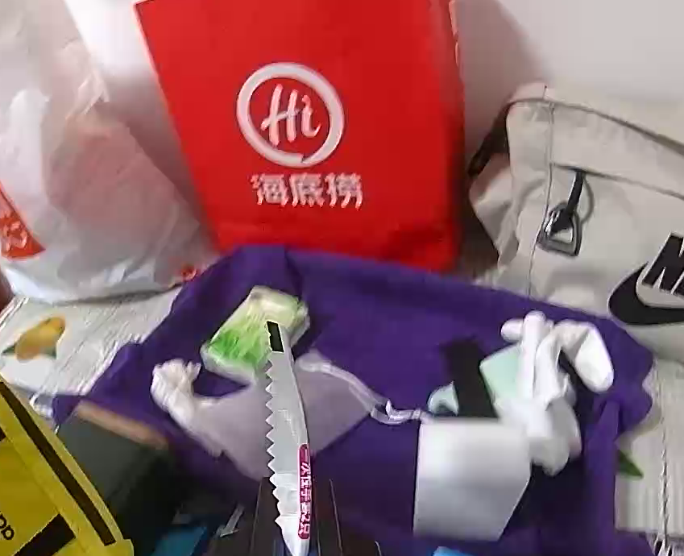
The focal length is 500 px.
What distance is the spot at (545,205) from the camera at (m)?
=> 0.351 m
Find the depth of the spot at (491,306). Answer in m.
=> 0.361 m
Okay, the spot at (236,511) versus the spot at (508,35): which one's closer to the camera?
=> the spot at (236,511)
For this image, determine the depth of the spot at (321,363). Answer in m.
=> 0.348 m
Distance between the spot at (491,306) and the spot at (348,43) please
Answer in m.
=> 0.215 m
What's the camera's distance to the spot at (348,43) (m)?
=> 0.317 m
